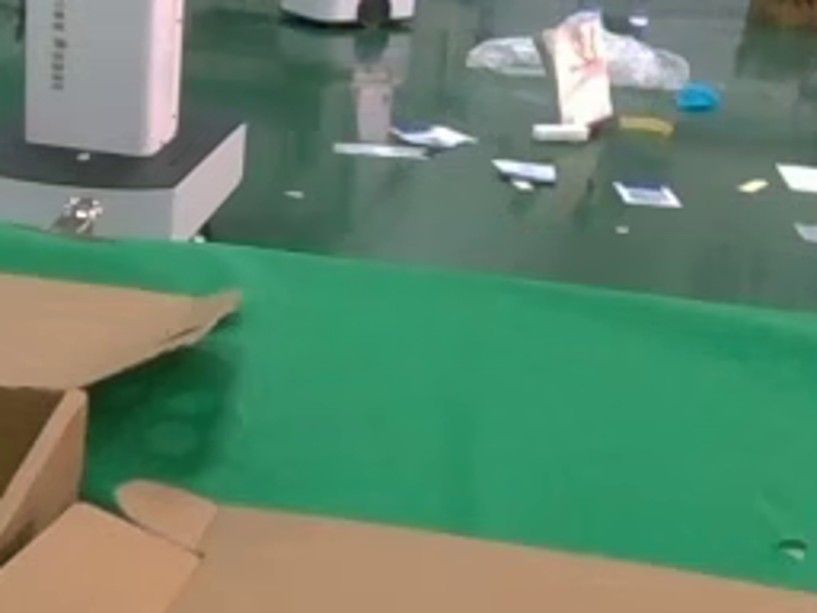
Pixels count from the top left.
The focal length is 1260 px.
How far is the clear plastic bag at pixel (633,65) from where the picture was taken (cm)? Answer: 509.2 cm
